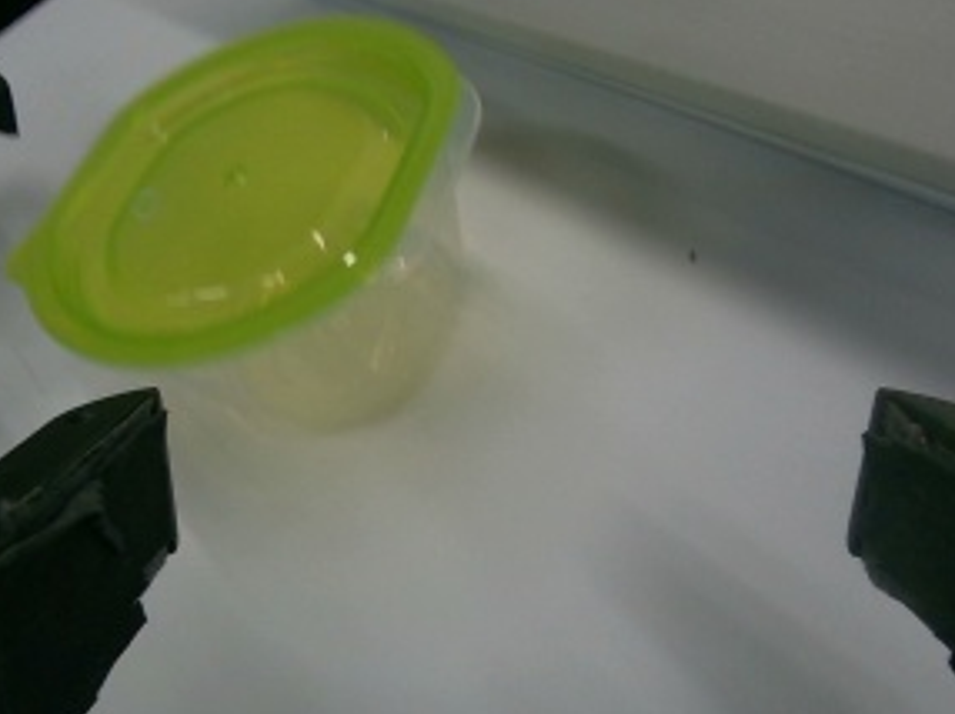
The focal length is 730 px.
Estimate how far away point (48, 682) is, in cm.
6.5
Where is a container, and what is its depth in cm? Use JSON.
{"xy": [255, 208], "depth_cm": 16.0}
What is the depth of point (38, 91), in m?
0.356
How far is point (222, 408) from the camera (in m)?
0.211
